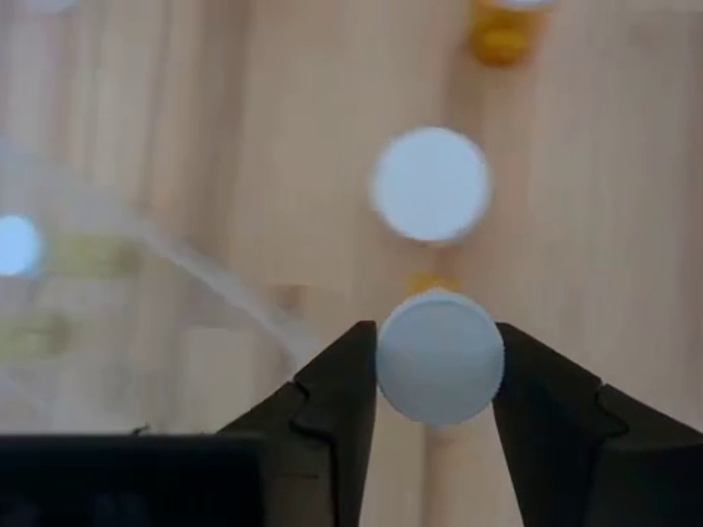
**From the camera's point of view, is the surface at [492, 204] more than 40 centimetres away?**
no

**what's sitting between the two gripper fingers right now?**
a round white cap

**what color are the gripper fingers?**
The gripper fingers are black.

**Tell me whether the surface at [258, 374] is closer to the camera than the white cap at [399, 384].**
no

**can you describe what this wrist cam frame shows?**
A black two-finger gripper is around a white-capped object above a light wooden surface, with another round white cap just beyond it, an amber container at the top edge and a blurry clear object on the left.

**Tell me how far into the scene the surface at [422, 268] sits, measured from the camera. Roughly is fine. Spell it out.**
twenty-five centimetres

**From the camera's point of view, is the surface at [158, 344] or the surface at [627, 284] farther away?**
the surface at [158, 344]

